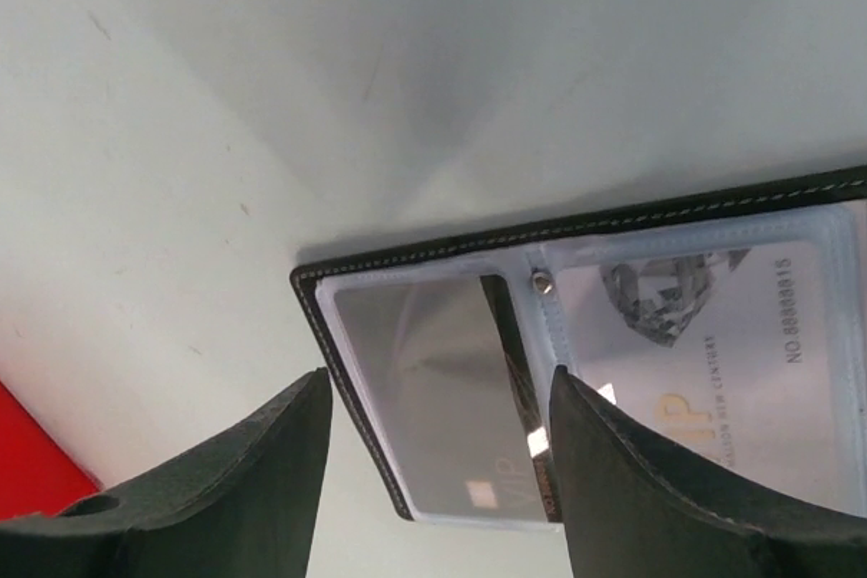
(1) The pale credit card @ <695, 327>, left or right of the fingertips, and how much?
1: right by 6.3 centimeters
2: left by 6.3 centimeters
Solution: 1
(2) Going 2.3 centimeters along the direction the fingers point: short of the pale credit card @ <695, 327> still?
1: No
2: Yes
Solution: 1
